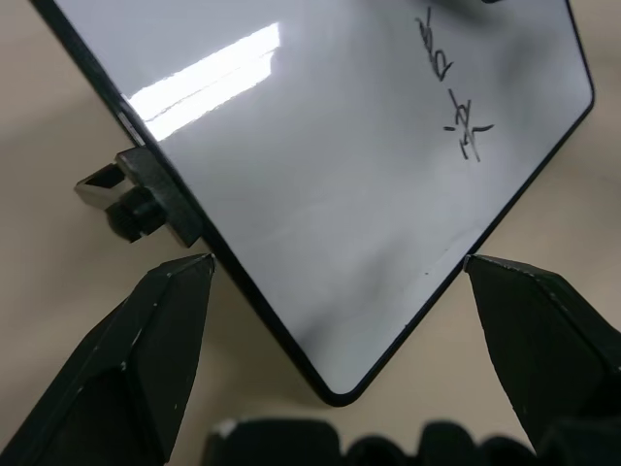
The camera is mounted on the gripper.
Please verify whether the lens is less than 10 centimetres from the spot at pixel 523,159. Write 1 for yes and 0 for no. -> 0
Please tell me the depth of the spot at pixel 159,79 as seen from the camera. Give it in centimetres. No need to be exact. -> I'd say 12 centimetres.
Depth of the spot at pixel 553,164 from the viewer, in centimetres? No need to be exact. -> 23 centimetres.
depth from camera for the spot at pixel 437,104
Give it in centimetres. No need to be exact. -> The camera is 18 centimetres from the spot at pixel 437,104.
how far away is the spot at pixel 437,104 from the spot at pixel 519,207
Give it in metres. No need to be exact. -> About 0.08 metres.
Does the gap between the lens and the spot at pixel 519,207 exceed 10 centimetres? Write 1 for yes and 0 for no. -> 1
